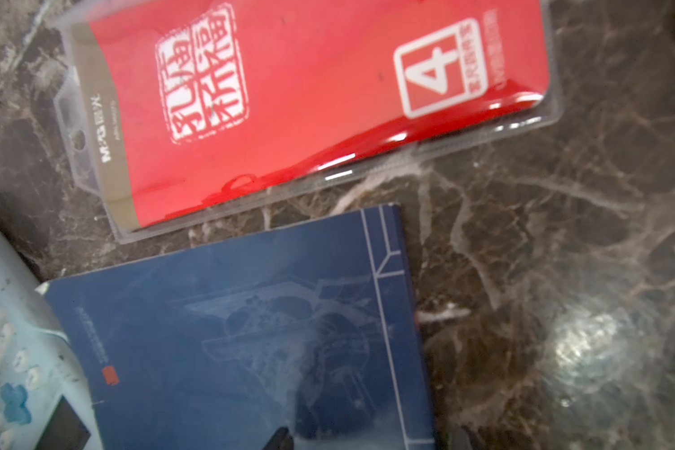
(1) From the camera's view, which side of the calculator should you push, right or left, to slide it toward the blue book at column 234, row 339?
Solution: left
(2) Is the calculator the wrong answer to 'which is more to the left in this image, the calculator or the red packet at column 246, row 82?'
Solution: no
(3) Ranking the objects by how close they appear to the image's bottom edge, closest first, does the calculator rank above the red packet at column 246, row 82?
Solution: yes
